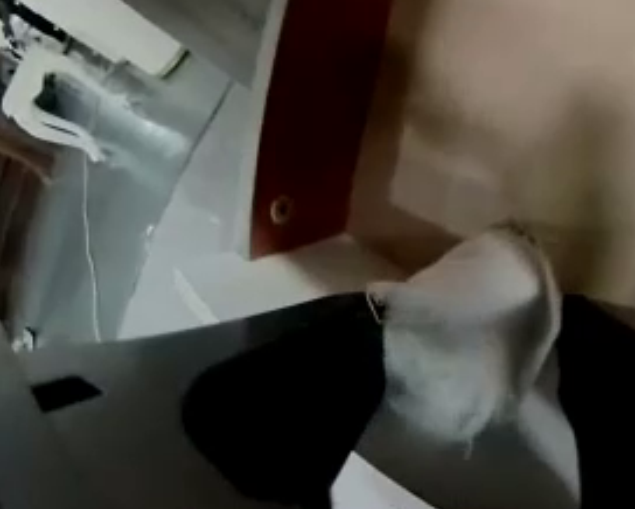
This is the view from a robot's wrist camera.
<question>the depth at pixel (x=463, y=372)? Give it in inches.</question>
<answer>It's roughly 3.9in from the lens.</answer>
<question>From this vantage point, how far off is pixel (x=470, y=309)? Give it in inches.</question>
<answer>Somewhere near 3.8in.</answer>
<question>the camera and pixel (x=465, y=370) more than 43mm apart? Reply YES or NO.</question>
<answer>YES</answer>
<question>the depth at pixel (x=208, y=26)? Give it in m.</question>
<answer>Pixel (x=208, y=26) sits about 0.655m away.</answer>
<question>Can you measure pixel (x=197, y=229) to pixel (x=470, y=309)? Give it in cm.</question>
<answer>Around 84.7cm.</answer>
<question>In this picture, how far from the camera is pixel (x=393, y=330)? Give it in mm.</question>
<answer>The camera is 105mm from pixel (x=393, y=330).</answer>
